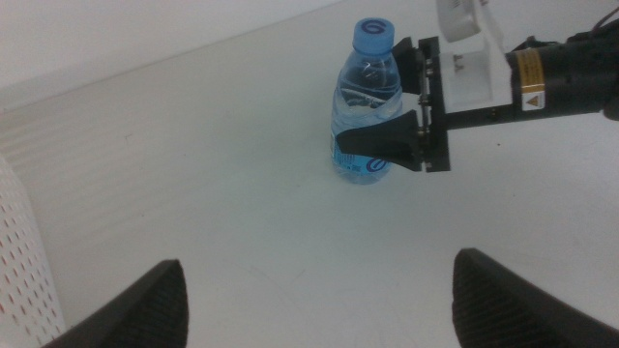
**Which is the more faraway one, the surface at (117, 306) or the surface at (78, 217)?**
the surface at (78, 217)

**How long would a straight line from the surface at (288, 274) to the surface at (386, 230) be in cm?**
10.2 cm

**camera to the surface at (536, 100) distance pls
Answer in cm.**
31.5 cm

